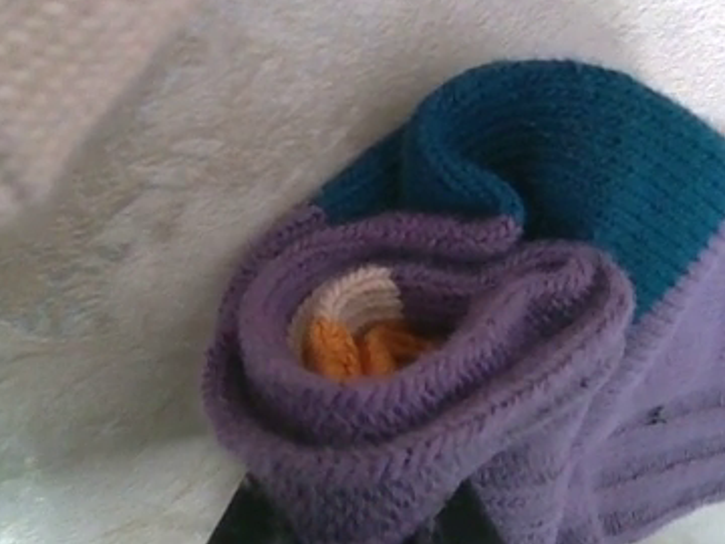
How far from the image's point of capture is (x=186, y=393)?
9.9 cm

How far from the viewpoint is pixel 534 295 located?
8.4 cm

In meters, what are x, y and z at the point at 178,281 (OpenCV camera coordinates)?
(-0.021, 0.001, 0.090)

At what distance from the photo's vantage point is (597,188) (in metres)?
0.093

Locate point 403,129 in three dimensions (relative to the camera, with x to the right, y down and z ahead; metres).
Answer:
(0.005, -0.017, 0.094)

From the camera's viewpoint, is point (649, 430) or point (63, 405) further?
point (649, 430)

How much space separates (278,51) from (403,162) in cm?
2.1

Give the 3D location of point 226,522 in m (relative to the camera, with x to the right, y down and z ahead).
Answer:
(-0.012, 0.022, 0.071)

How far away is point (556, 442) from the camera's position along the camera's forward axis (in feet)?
0.309

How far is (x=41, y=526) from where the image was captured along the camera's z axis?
0.097m

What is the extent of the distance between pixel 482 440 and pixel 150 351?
4.0cm

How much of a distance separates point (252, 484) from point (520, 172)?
0.047m

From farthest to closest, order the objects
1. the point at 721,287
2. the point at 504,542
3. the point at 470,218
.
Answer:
the point at 721,287 > the point at 470,218 > the point at 504,542

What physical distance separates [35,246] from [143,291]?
0.014 metres

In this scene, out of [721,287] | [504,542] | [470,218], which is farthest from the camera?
[721,287]

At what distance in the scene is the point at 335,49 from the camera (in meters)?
0.085

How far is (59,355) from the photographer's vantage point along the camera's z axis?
8.7cm

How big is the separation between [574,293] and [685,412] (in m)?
0.077

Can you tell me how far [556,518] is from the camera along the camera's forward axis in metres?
0.106

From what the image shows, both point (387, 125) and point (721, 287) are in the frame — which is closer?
point (387, 125)

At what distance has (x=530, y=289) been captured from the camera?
0.084 m

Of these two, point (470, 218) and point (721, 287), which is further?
point (721, 287)
